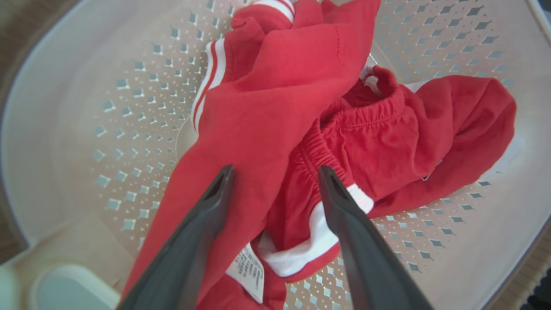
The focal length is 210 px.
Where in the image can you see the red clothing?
(280, 99)

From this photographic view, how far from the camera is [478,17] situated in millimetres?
148

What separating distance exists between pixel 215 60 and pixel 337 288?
7.82 inches

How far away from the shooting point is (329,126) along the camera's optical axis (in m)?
0.143

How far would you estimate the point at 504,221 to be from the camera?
0.124 metres

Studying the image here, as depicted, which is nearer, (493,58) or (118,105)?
(118,105)

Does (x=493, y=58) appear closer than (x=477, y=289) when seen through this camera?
No

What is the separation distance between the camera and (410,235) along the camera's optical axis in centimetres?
15.8

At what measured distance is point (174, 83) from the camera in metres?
0.141

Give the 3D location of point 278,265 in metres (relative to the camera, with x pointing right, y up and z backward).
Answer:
(0.002, -0.059, -0.122)

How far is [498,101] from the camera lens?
14.6 cm

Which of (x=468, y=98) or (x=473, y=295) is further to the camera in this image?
(x=468, y=98)

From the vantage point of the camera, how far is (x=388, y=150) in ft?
0.503

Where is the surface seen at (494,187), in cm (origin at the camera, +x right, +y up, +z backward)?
(15.6, -1.7, -14.0)

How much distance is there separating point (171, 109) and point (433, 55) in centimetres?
23.6

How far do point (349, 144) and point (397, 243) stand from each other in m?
0.088

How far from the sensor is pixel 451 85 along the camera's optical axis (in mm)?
166

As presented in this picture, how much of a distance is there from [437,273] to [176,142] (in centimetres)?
21.2
